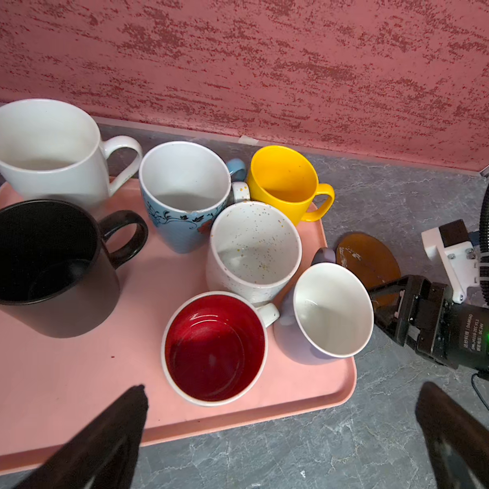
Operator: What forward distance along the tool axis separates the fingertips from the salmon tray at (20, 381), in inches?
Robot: About 4 inches.
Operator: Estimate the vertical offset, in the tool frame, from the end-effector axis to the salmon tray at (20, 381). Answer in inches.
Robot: Down 5 inches.
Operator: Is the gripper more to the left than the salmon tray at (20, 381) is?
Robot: No.
